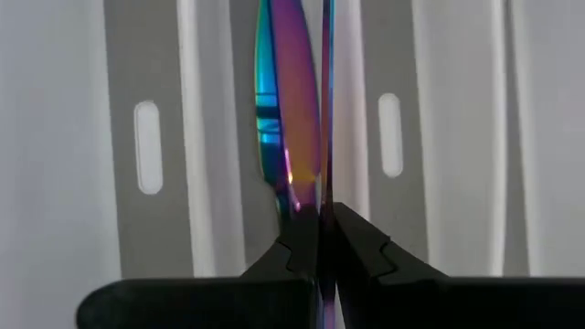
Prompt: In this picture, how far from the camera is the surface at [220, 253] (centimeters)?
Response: 12

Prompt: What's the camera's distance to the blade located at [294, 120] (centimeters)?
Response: 11

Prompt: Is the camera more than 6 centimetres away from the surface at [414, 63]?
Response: Yes.

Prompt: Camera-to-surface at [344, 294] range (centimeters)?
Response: 8

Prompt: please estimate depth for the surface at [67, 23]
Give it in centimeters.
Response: 10

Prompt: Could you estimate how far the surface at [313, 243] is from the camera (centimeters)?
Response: 7

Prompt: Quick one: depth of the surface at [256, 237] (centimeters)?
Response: 13

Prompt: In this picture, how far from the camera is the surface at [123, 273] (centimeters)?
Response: 11

